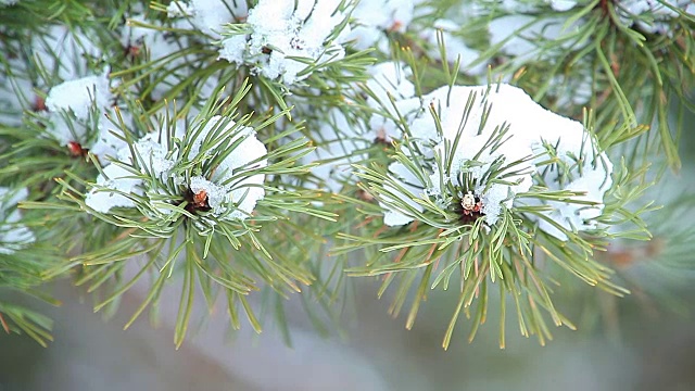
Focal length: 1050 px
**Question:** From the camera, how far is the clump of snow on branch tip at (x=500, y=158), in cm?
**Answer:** Somewhere near 36.6 cm.

